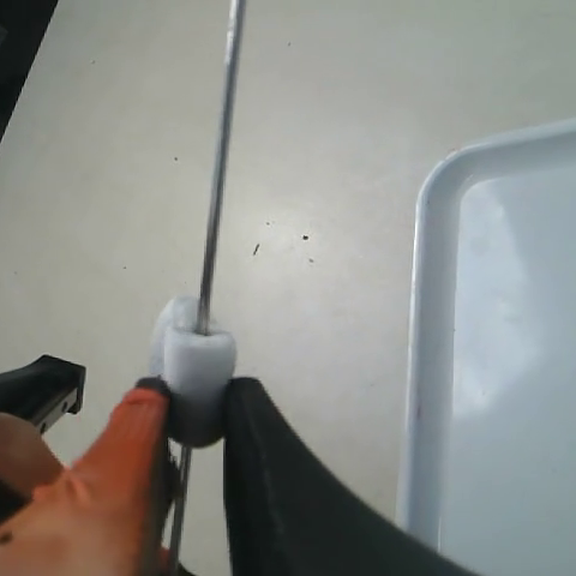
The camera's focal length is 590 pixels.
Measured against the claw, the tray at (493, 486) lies right.
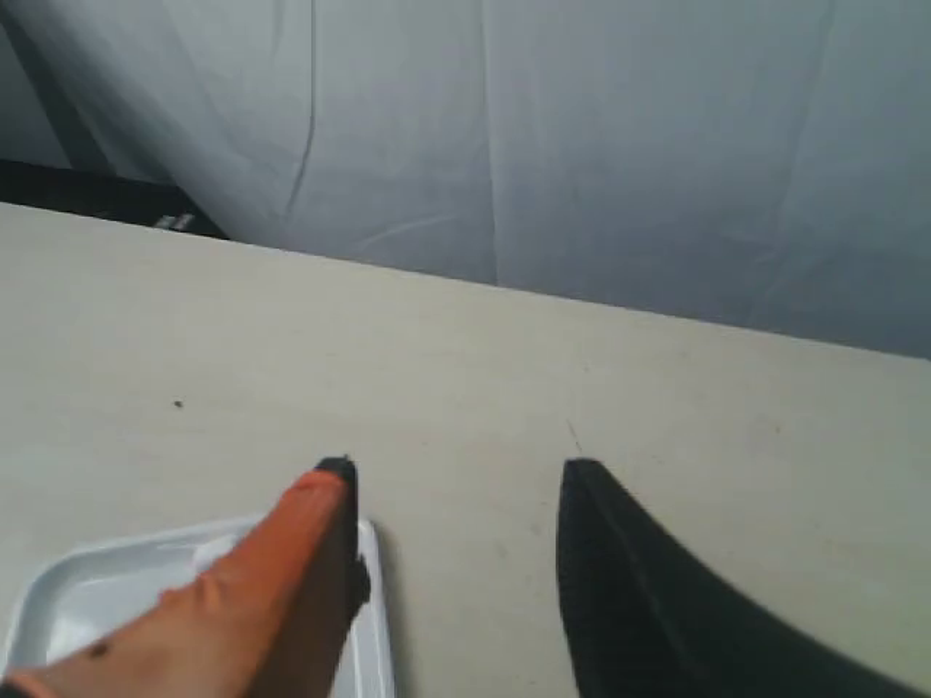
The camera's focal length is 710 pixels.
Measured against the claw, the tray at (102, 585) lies left.
